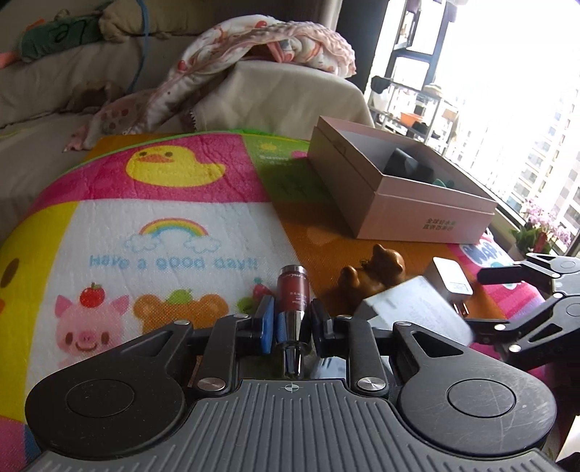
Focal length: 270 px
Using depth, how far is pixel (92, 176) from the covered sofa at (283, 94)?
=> roughly 33.6 cm
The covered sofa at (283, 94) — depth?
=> roughly 42.7 cm
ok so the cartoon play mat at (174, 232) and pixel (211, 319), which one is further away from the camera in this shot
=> the cartoon play mat at (174, 232)
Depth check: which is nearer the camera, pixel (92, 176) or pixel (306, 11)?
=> pixel (92, 176)
